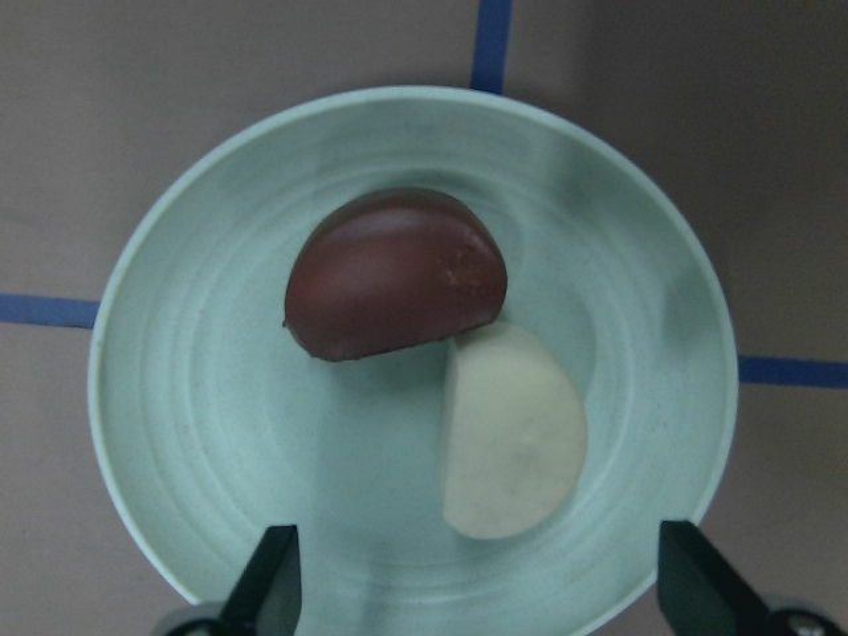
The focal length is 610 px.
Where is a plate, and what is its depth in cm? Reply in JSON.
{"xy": [228, 433], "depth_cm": 21.1}
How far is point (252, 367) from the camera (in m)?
0.206
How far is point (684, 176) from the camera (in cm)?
19.6
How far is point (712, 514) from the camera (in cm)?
23.2
